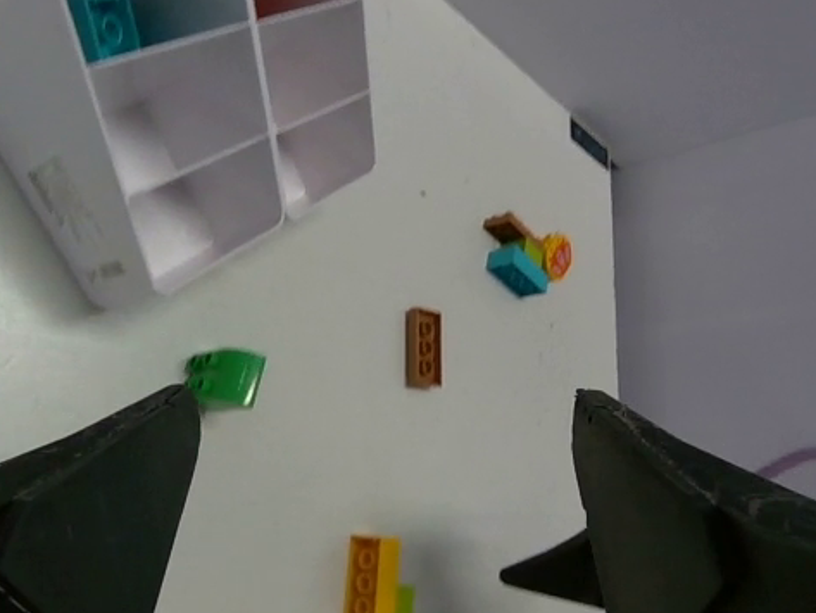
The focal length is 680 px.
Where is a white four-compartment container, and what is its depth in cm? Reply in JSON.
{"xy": [178, 97], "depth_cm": 37.6}
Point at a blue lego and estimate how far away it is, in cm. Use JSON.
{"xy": [107, 21], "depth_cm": 32.4}
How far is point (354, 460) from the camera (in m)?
0.502
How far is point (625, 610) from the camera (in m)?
0.112
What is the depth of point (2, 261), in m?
0.339
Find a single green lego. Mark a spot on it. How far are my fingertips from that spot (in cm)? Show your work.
Where the fingertips would meet: at (381, 404), depth ≈ 14.9 cm
Single green lego: at (225, 375), depth ≈ 38.7 cm
Forward = object depth - fingertip depth = 38.7 - 14.9 = 23.8 cm
Right of the fingertips ≈ -9.8 cm
Down from the fingertips ≈ 1.1 cm
Distance = sqrt(forward^2 + right^2 + down^2) = sqrt(23.8^2 + (-9.8)^2 + 1.1^2) = 25.8 cm
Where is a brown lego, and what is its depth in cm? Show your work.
Position in the image: (425, 346)
Edges: (424, 308), (424, 389)
Apparent size = 389 - 308 = 81 px
True size ≈ 6.8 cm
Distance from the camera = focal length * true size / apparent size = 680 * 6.8 / 81 = 57.1 cm
